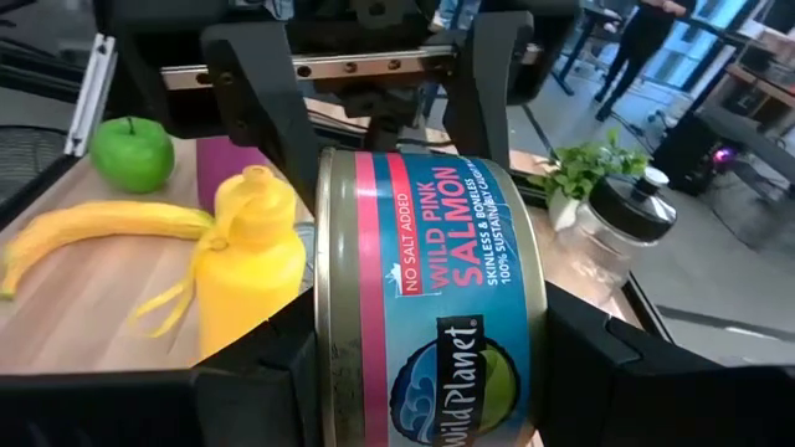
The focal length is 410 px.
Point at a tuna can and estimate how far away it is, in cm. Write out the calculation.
Pixel: (431, 298)
Opposite edges: (316, 298), (544, 298)
Apparent size = 544 − 316 = 228 px
Physical size ≈ 4.4 cm
Depth = focal length × physical size ÷ apparent size = 410 × 4.4 ÷ 228 = 7.9 cm
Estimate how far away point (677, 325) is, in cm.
192.3
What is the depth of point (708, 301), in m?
2.144
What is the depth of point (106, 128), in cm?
42.6
